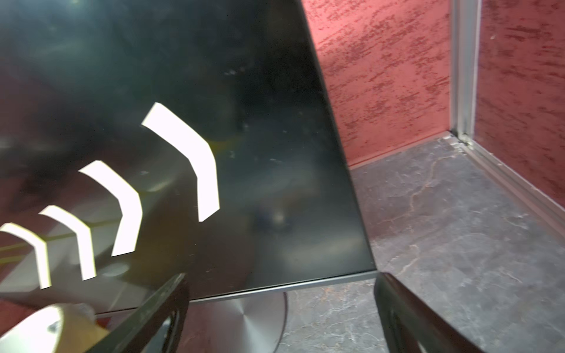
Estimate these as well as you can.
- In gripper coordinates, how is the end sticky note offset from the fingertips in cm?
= 6.0 left, then 3.0 up, then 6.4 forward
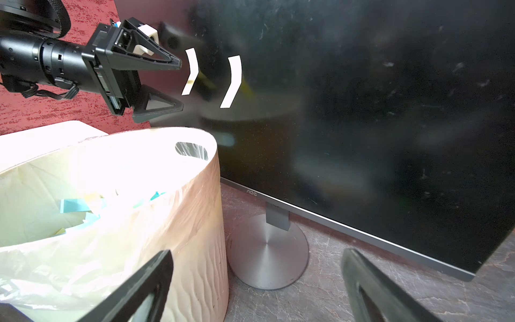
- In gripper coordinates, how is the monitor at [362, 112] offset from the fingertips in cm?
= 12.0 right, then 4.0 up, then 14.2 forward
